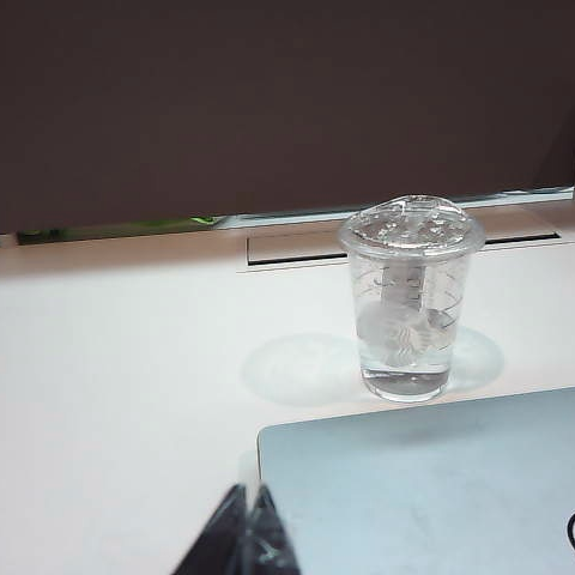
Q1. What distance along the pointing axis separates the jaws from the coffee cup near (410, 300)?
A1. About 9.1 inches along the axis.

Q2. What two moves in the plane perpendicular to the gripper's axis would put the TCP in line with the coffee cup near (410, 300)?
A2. It's 2.9 inches to the right and 3.6 inches down in the gripper's frame.

